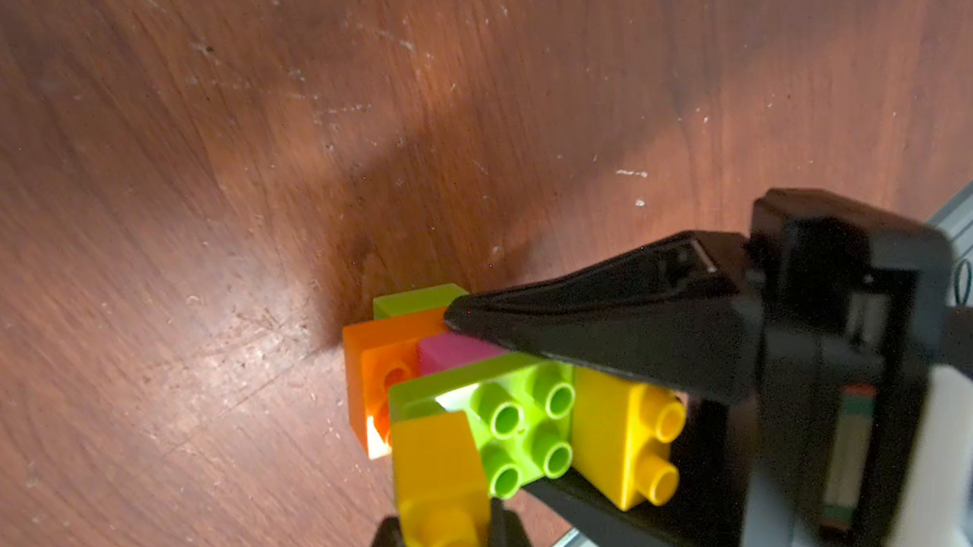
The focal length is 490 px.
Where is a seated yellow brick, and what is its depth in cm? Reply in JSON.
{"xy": [629, 417], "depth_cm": 12.3}
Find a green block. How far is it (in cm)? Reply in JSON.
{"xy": [513, 390], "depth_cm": 13.0}
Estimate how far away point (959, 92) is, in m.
0.30
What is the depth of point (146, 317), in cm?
14.3
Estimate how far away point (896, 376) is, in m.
0.10
